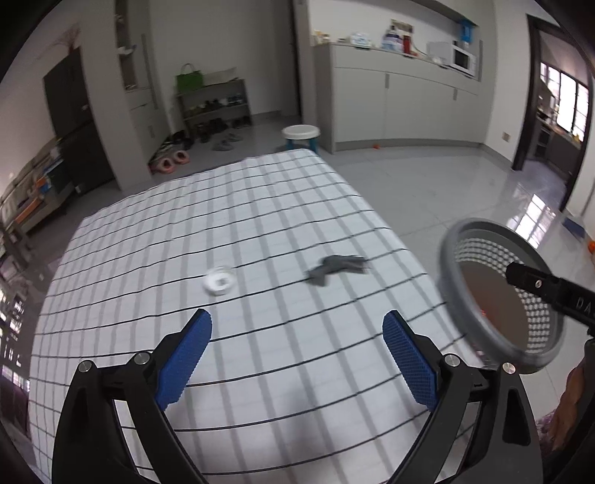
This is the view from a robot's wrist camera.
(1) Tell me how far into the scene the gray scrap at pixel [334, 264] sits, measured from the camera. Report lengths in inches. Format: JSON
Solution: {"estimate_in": 10.2}
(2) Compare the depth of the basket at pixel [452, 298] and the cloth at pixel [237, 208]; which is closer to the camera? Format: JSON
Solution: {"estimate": "basket"}
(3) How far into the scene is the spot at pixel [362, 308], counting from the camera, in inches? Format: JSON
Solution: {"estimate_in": 9.1}
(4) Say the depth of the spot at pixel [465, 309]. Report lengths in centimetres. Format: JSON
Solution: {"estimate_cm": 18.8}
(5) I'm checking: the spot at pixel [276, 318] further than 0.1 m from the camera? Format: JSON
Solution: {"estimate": true}
